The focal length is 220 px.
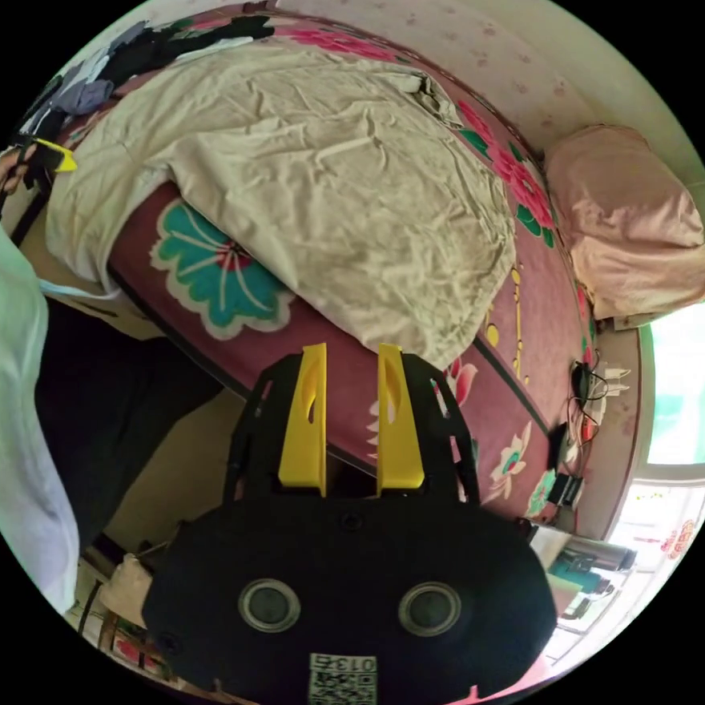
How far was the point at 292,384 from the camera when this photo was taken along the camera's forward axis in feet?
0.294

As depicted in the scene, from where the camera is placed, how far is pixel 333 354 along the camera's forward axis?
227 mm

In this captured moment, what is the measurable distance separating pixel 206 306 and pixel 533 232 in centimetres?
76.0

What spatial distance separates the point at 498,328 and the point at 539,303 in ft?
0.686

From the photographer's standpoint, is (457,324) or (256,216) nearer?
(256,216)

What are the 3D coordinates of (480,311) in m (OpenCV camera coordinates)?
(0.185, -0.060, 0.293)

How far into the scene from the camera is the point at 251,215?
0.184 meters

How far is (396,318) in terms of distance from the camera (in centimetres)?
22.0

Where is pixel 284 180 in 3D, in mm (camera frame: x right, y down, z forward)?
(-75, -191, 202)

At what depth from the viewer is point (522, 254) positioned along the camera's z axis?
39.8 cm

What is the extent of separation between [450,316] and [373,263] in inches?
4.73

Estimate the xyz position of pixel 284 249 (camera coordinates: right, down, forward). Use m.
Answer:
(-0.067, -0.102, 0.204)

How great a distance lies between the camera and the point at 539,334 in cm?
38.2

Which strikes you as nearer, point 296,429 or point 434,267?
point 296,429

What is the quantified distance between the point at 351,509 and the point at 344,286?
195mm

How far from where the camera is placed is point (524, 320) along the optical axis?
36.0 cm

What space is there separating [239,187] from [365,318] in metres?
0.193

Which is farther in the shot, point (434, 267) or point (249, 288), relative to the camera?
point (434, 267)

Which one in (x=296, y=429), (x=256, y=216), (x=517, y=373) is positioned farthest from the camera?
(x=517, y=373)

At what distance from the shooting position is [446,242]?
0.936 feet

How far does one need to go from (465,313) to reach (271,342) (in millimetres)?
247

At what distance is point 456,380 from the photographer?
28.1cm

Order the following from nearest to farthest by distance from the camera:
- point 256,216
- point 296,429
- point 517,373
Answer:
point 296,429 < point 256,216 < point 517,373
